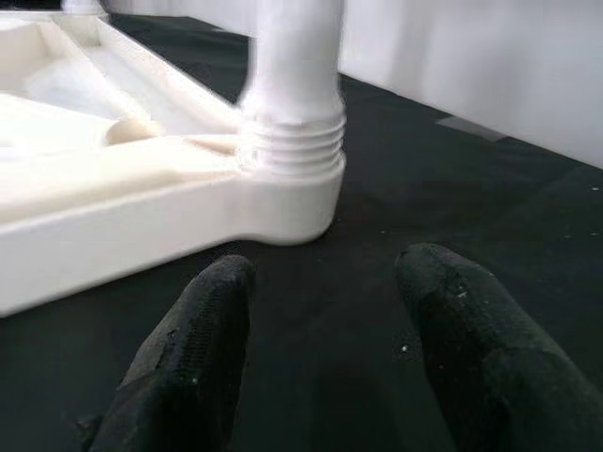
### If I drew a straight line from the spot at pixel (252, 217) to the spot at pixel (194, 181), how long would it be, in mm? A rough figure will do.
35

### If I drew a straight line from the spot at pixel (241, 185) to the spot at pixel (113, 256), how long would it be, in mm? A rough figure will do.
68

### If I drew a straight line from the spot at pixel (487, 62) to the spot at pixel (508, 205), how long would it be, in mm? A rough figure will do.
206

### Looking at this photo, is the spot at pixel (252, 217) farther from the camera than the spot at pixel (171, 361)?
Yep

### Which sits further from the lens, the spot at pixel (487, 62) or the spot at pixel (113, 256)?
spot at pixel (487, 62)

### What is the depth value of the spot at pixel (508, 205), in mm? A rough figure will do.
286

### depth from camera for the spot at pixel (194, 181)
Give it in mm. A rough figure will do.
187

